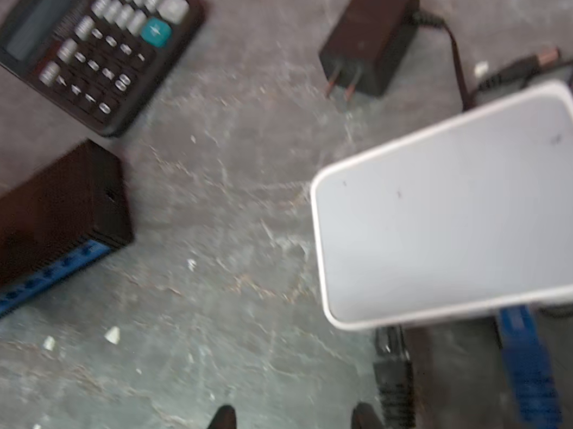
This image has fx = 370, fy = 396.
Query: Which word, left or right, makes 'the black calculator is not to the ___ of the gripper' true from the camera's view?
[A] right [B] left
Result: [A]
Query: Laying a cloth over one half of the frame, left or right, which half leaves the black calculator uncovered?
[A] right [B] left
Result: [A]
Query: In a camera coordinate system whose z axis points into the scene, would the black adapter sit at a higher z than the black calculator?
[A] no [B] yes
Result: [A]
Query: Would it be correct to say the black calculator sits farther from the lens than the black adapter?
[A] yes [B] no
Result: [A]
